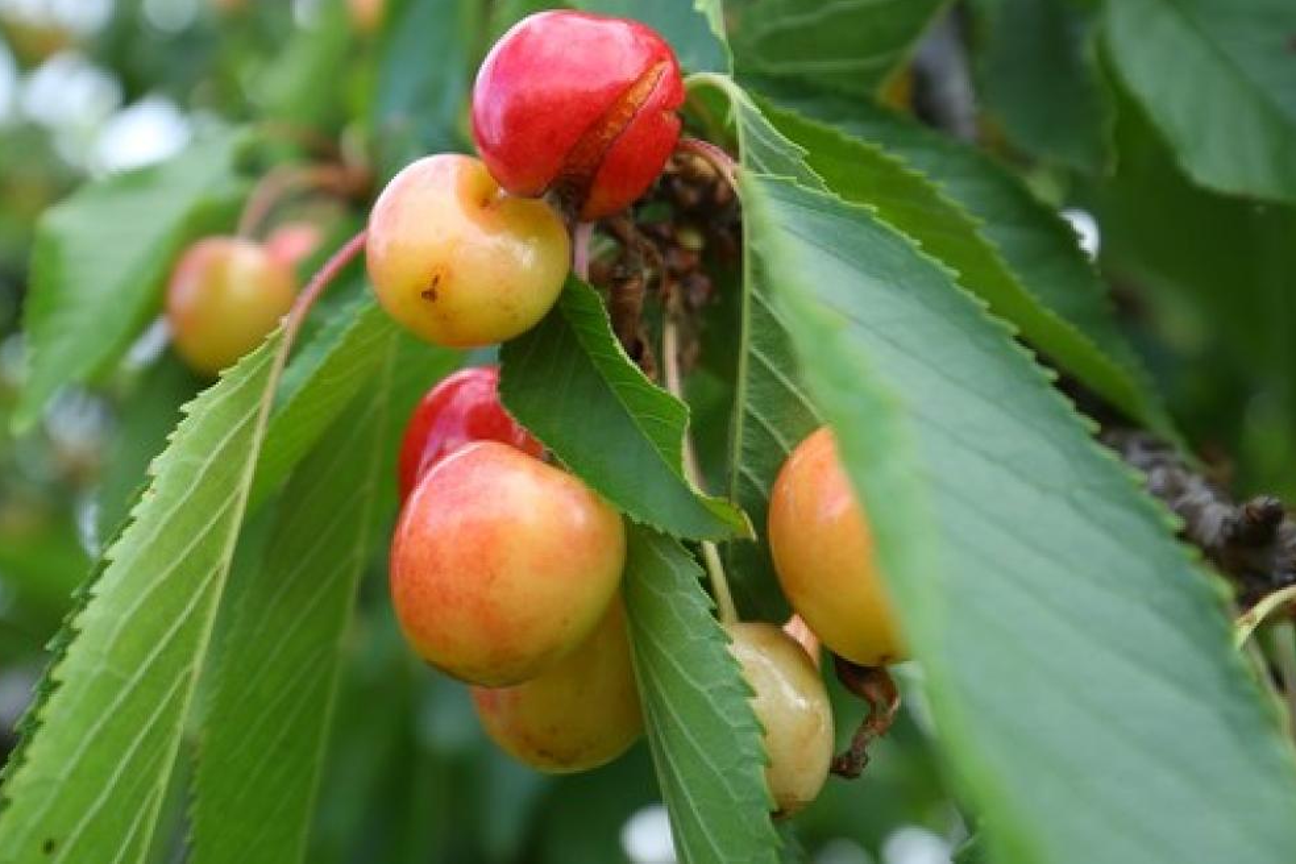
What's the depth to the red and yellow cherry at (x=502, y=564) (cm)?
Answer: 23.0 cm
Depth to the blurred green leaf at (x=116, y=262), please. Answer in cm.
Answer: 34.8 cm
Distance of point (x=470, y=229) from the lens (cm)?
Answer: 23.9 cm
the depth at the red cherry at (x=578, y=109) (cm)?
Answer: 23.4 cm
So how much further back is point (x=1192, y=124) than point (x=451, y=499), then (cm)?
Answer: 9.3 cm
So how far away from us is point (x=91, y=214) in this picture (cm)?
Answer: 35.7 cm
